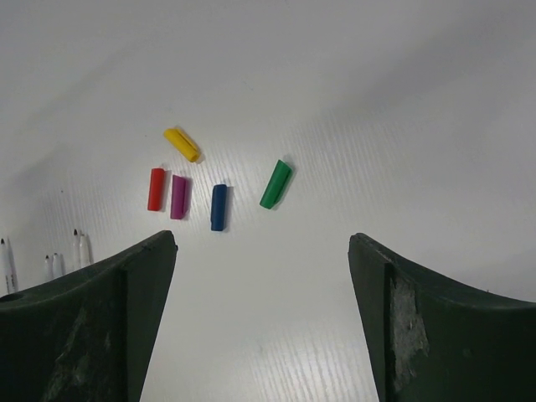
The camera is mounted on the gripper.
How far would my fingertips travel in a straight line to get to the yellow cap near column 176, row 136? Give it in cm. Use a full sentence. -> Measured at the fingertips, my distance to the yellow cap near column 176, row 136 is 20.0 cm.
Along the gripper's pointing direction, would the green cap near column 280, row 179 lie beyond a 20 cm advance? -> No
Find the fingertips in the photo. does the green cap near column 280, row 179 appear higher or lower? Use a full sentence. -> In the photo, the green cap near column 280, row 179 appears higher than the fingertips.
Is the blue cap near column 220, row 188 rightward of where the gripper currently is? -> No
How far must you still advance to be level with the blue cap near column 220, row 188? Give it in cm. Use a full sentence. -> Moving straight along its axis, the tool tip reaches the level of the blue cap near column 220, row 188 after 11.1 cm.
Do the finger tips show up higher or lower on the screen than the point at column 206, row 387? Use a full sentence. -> In the photo, the finger tips appear higher than the point at column 206, row 387.
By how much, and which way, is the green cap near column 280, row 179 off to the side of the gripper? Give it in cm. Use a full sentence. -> The lateral move that lines the hand up with the green cap near column 280, row 179 is 0.8 cm to the right.
